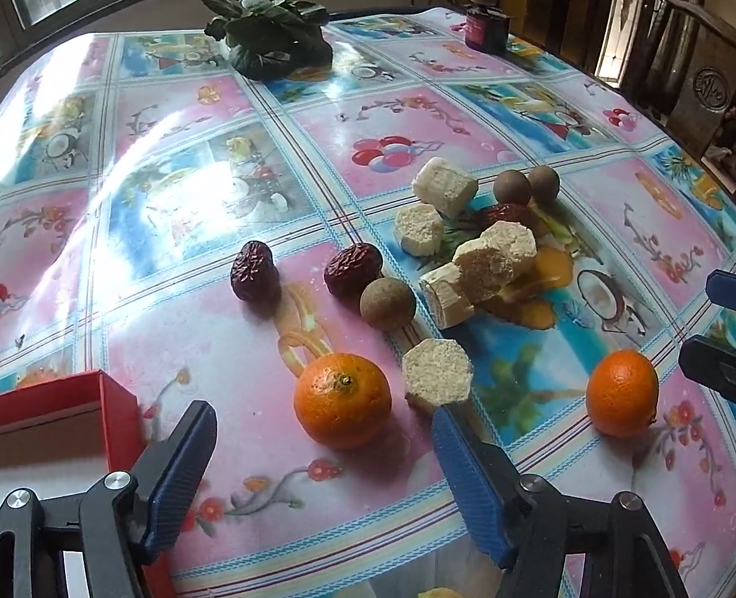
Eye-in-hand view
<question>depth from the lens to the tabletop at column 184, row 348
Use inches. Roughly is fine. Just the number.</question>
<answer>6</answer>
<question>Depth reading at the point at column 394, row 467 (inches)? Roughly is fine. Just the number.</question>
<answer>5</answer>
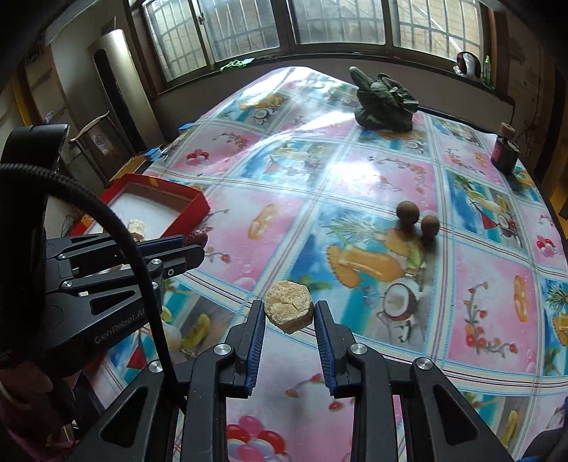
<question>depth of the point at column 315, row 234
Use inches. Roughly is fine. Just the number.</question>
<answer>8</answer>
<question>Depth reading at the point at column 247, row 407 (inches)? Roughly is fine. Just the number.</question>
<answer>5</answer>
